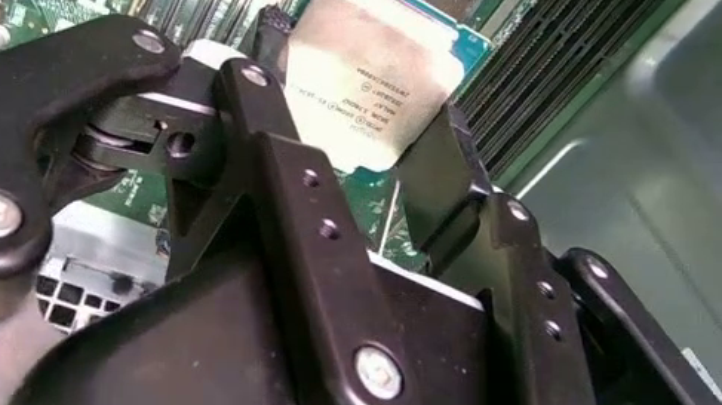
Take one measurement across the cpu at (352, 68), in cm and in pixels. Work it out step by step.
Physical size ≈ 4.2 cm
Edges: (292, 33), (433, 115)
Apparent size = √((433 - 292)² + (115 - 33)²) = 163 px
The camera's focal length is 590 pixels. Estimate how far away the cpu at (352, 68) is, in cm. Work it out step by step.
Distance from the camera = focal length × physical size / apparent size = 590 × 4.2 / 163 = 15.2 cm
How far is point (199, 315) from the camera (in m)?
0.066
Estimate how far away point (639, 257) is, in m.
0.187
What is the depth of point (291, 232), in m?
0.075
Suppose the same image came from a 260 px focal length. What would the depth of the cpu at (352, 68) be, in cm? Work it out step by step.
Distance from the camera = focal length × physical size / apparent size = 260 × 4.2 / 163 = 6.7 cm
